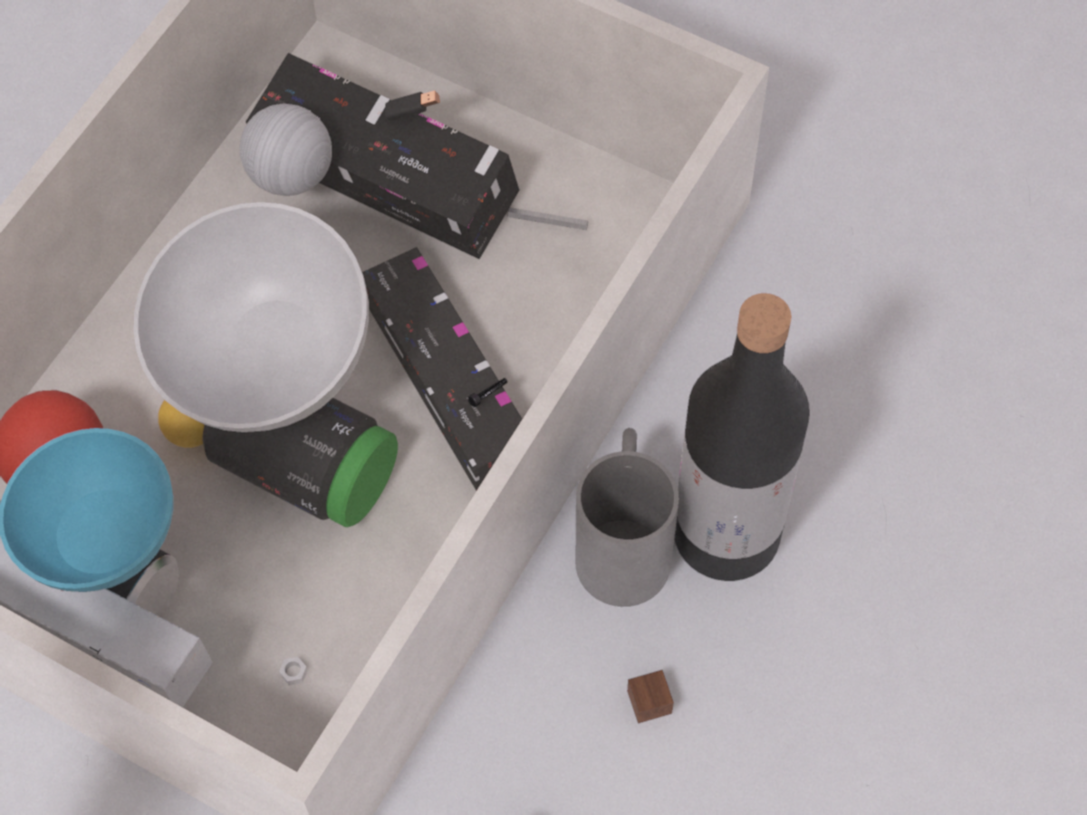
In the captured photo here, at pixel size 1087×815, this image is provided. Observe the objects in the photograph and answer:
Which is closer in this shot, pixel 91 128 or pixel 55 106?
pixel 91 128

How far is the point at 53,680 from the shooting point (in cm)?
122.5

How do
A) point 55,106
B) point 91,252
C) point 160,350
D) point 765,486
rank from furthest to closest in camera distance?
point 55,106, point 91,252, point 160,350, point 765,486

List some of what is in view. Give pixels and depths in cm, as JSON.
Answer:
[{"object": "nut", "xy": [290, 664], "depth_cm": 134.2}, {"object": "bowl", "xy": [252, 317], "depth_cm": 136.9}]

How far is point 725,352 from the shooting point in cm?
146.1

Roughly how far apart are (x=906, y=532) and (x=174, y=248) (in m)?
0.55

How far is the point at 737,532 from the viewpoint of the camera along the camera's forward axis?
130.1 cm

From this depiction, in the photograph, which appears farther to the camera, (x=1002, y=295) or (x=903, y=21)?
(x=903, y=21)

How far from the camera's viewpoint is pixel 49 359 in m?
1.45

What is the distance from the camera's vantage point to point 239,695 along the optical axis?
1.34 metres

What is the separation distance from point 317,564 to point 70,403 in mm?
205

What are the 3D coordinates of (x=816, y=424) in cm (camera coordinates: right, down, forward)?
(19.8, 1.2, 143.3)

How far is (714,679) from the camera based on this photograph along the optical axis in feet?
4.40

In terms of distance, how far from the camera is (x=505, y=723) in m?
1.33

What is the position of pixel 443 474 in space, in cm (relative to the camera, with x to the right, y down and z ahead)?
(-7.2, 4.8, 141.3)

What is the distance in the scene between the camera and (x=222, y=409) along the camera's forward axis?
1332 millimetres

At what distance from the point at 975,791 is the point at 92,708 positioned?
576mm

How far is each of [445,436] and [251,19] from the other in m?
0.36
